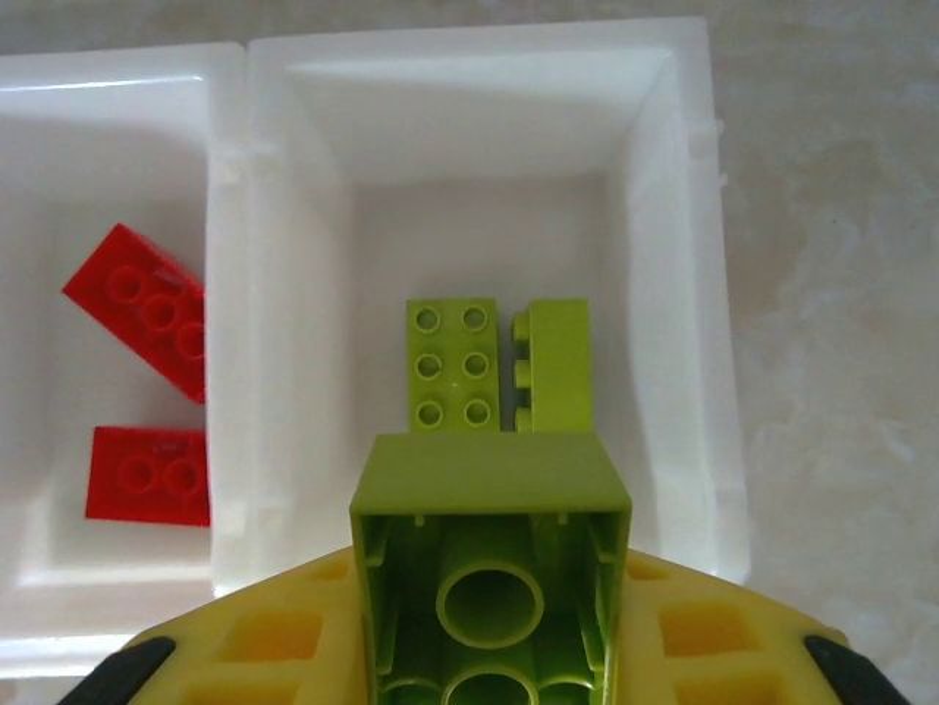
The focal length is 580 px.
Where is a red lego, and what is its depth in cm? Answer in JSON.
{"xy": [138, 293], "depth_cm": 20.3}
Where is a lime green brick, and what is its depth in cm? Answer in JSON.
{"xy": [552, 378], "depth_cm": 18.7}
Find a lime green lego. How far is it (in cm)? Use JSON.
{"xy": [490, 535], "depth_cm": 7.8}
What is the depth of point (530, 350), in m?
0.19
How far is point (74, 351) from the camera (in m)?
0.22
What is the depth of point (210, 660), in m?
0.06
